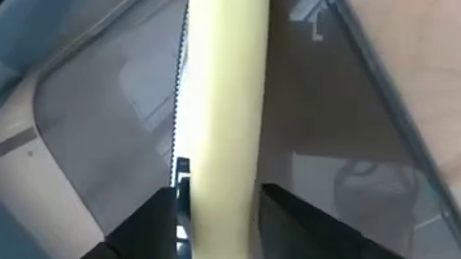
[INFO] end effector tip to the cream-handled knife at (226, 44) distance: 40mm.
